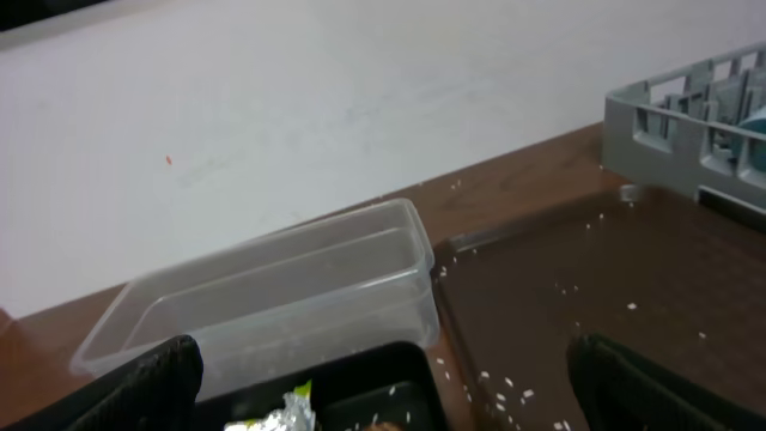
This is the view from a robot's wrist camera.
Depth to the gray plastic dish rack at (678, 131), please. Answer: 0.416 m
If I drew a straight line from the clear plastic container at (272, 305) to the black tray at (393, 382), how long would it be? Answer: 0.185 m
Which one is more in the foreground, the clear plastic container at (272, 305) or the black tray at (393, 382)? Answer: the black tray
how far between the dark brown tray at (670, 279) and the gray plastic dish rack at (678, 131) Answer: 0.173 m
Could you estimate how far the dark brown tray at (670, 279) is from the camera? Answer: 0.350 m
